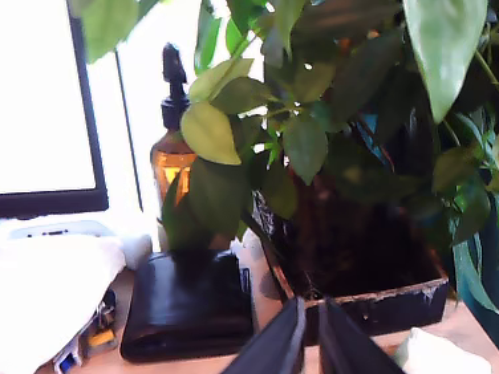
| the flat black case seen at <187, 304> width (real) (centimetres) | 9 |
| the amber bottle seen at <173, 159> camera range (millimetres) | 489 |
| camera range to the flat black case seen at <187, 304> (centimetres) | 45 |
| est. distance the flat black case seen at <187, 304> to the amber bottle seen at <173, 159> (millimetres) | 117 |
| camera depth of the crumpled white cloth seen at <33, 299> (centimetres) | 44 |
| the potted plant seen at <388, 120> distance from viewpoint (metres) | 0.41 |
